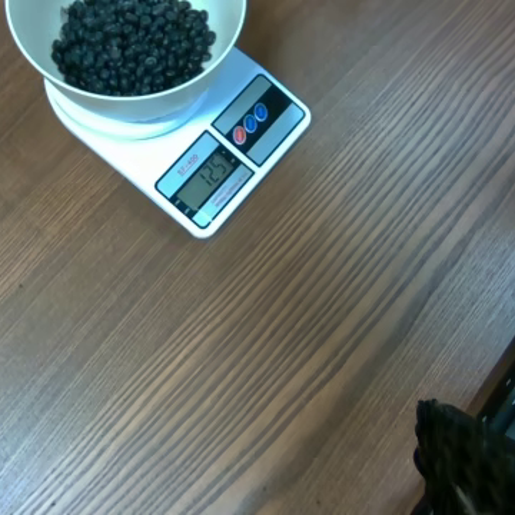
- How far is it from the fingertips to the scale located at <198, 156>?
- 12.3 in from the fingertips.
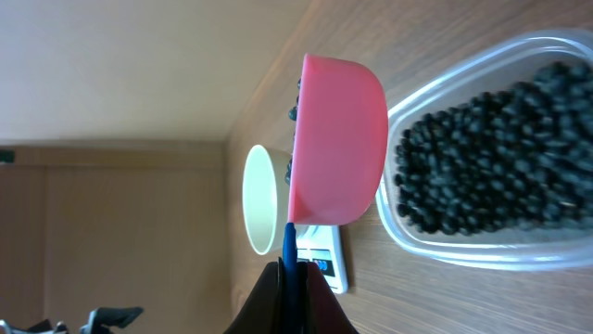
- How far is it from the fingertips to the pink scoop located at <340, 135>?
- 1.9 in from the fingertips.
